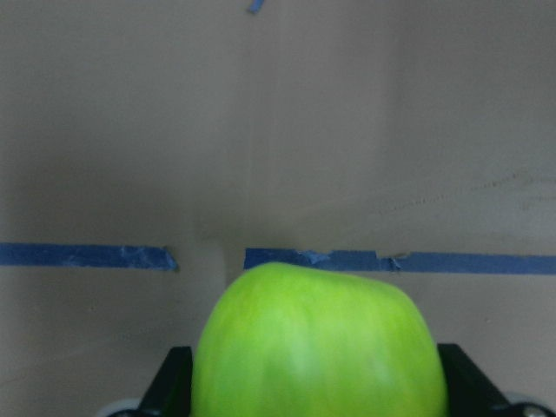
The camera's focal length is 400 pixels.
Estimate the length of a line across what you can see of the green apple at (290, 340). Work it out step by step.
Actual size ~ 9.3 cm
Edges: (200, 340), (432, 340)
Size in pixels = 432 - 200 = 232 px
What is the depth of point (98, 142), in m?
0.157
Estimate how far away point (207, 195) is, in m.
0.166
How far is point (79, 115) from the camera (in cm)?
15.5
